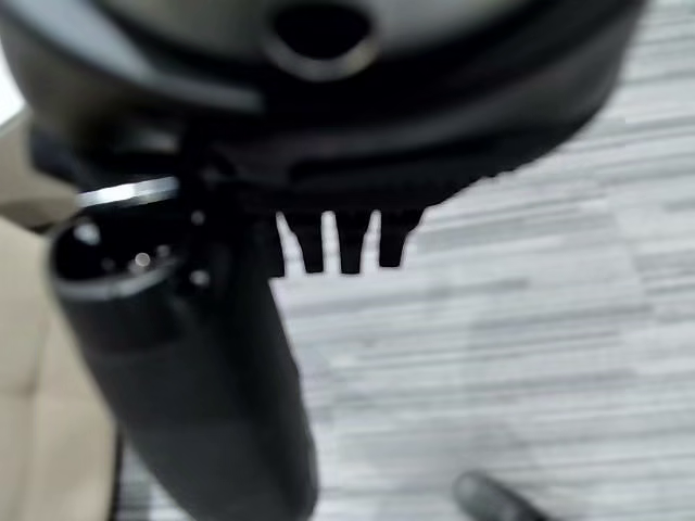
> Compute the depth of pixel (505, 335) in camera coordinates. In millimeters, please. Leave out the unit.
593
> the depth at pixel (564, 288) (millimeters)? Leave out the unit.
599
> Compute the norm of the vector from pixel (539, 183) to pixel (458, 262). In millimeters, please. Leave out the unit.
236
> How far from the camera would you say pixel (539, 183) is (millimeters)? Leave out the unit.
678
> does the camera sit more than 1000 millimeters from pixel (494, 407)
No
